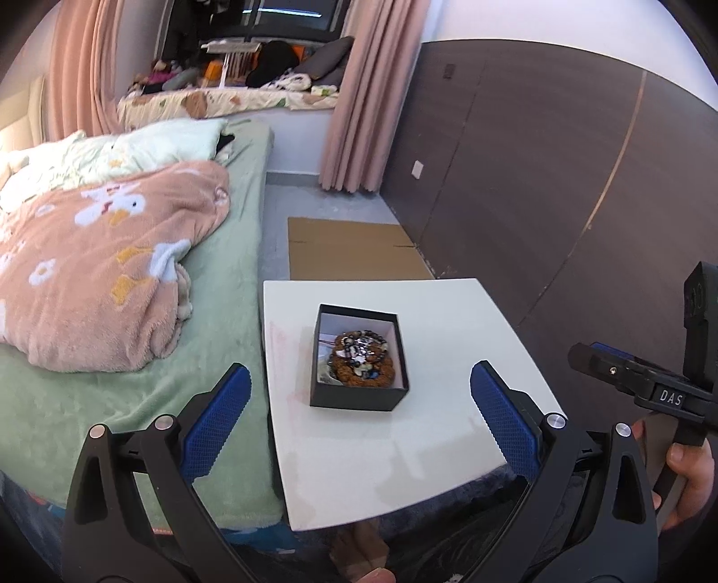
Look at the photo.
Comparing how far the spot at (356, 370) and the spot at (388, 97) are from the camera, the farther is the spot at (388, 97).
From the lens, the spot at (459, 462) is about 278 mm away.
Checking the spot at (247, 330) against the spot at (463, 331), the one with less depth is the spot at (247, 330).
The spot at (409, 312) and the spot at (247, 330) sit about 266 mm from each other.
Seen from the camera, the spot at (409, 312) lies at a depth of 467 mm.
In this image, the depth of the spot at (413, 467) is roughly 268 mm.
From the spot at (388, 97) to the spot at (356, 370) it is 1694 mm.
